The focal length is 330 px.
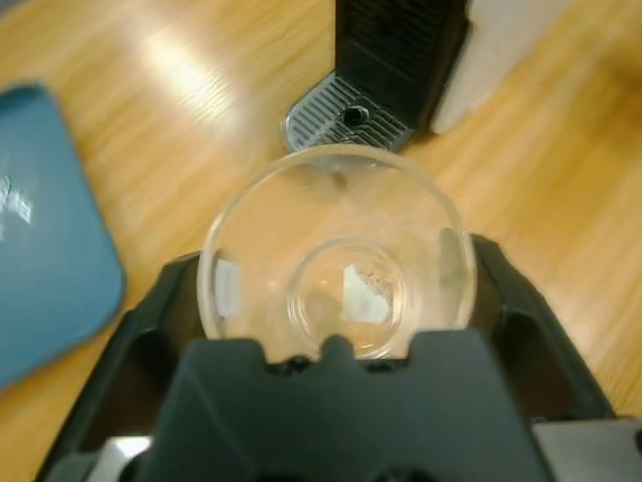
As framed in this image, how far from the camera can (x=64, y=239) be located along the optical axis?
9.98 inches

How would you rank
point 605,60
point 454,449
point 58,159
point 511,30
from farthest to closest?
point 605,60 → point 58,159 → point 511,30 → point 454,449

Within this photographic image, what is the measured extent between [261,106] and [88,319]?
0.211 m

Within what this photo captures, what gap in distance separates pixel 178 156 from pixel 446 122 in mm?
213

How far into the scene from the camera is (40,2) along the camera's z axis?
351 millimetres

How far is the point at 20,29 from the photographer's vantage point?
13.34 inches

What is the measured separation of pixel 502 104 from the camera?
288 mm

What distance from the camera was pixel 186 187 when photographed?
0.268m

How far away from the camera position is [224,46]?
12.63 inches

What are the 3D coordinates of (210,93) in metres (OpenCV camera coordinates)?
(-0.095, -0.127, 0.301)

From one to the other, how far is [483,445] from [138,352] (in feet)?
0.236

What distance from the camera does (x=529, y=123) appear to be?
0.280 m

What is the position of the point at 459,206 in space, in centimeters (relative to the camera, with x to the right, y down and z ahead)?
(10.5, -2.6, 25.3)

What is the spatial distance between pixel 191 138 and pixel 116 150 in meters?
0.062

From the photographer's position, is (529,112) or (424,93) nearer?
(424,93)

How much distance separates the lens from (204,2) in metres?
0.342

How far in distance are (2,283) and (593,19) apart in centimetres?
56.4

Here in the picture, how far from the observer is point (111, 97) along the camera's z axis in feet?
0.993

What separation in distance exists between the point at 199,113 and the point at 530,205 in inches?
10.91

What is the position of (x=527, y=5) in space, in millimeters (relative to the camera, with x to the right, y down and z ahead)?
(125, -142, 206)

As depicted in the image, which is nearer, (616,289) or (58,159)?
(616,289)

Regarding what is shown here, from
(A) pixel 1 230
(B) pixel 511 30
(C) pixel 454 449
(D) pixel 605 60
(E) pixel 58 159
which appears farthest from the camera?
(D) pixel 605 60

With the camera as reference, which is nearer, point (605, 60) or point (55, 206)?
point (55, 206)
